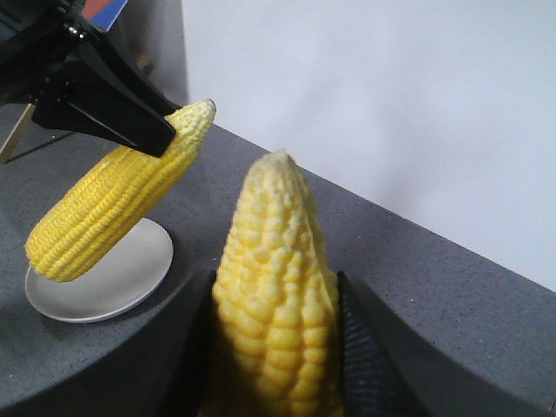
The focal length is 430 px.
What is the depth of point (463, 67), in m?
0.571
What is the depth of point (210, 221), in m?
0.740
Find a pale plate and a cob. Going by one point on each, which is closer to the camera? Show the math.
Pale plate: pixel (132, 269), depth ≈ 64.4 cm
Cob: pixel (124, 186), depth ≈ 29.2 cm
Comparison: 29.2 < 64.4
Closer to the camera: cob
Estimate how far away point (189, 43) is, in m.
0.939
